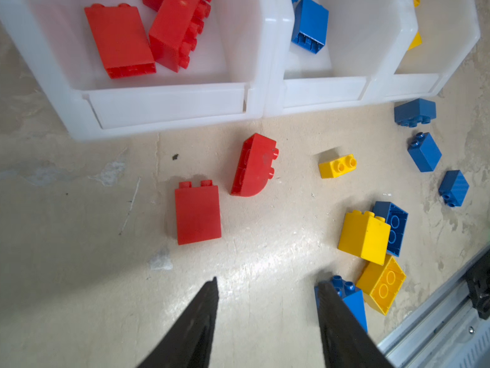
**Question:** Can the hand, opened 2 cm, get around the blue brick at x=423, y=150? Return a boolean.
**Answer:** false

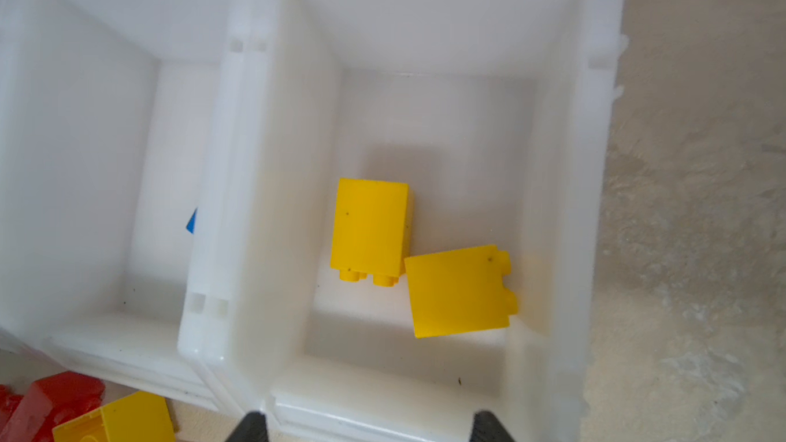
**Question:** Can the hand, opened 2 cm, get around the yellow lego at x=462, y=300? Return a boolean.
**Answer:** false

